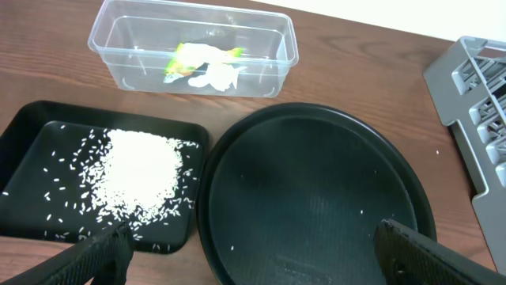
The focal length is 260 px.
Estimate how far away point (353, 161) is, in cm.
44.7
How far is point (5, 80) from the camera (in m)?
0.428
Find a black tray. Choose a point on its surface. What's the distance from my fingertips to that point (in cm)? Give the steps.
Where the fingertips would meet: at (252, 234), depth: about 9.5 cm
Black tray: at (308, 177), depth: about 42.0 cm
Ahead = object depth - fingertip depth = 42.0 - 9.5 = 32.5 cm
Right of the fingertips: about 8.8 cm
Down from the fingertips: about 2.3 cm
Distance = sqrt(ahead^2 + right^2 + down^2) = sqrt(32.5^2 + 8.8^2 + 2.3^2) = 33.7 cm
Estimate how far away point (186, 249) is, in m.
0.344
